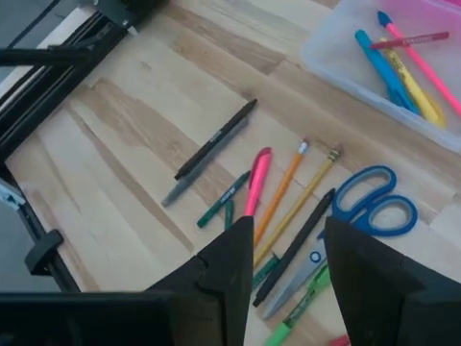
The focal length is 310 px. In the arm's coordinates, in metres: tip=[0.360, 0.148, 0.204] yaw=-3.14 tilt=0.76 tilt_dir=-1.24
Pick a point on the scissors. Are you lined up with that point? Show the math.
Scissors: at (369, 201)
Spot straight below the gripper: (335, 268)
Offset right in the image: about 0.039 m
Offset up in the image: about 0.064 m
Image right, in the arm's axes = (cos(yaw), sin(yaw)) = (cos(-3.14), sin(-3.14)) = (-1.000, -0.002)
Image up, in the arm's axes = (-sin(yaw), cos(yaw)) = (0.002, -1.000)
Move = offset right * image right + offset up * image up = 0.039 * (-1.000, -0.002) + 0.064 * (0.002, -1.000) = (-0.039, -0.064) m
Target = tip + move = (0.360, 0.148) + (-0.039, -0.064) = (0.321, 0.084) m
Distance to move = sqrt((-0.039)^2 + (-0.064)^2) = 0.075 m
Lined up (within 0.02 m)? 0.075 >= 0.02, so no
